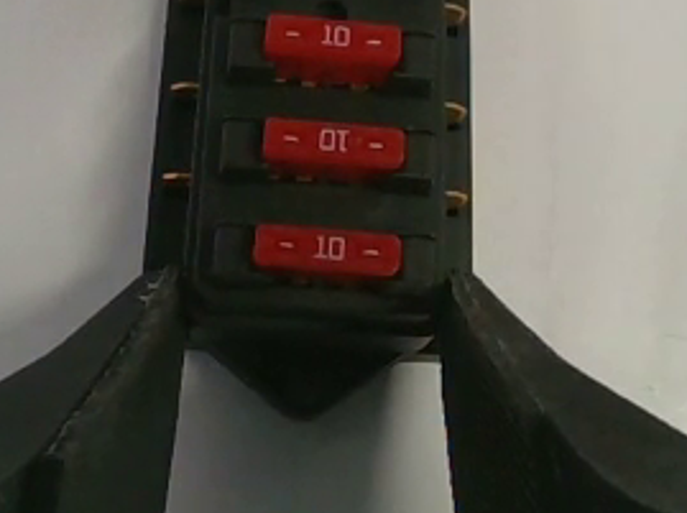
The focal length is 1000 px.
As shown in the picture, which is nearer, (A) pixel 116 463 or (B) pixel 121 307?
(A) pixel 116 463

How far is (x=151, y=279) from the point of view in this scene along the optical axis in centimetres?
13.5

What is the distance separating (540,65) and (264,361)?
0.242 feet

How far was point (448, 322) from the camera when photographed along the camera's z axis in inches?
5.27

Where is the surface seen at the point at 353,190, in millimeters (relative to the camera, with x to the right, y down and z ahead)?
(1, -9, 140)

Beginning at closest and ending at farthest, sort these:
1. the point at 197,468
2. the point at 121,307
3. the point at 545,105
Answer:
the point at 121,307, the point at 197,468, the point at 545,105

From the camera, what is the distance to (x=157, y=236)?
0.506 feet

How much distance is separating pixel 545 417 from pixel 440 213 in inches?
2.12

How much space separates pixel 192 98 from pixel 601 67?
0.075 meters

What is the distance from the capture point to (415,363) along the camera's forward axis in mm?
163

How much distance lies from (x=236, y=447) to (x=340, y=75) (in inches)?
2.36

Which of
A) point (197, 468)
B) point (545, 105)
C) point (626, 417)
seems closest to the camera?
point (626, 417)

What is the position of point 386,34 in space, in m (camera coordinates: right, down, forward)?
(0.006, -0.032, 0.140)

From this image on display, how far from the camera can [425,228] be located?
0.138 metres

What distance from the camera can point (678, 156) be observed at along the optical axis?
17.8 cm

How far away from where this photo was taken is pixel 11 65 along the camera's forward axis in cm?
16.8

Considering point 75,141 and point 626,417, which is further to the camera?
point 75,141

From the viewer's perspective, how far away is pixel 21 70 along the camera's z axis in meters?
0.168

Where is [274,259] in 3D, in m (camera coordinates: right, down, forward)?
(-0.009, 0.000, 0.132)

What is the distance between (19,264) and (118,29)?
0.044m

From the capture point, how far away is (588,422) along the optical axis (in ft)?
0.290

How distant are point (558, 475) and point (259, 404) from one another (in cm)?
8.4

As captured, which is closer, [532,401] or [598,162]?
[532,401]
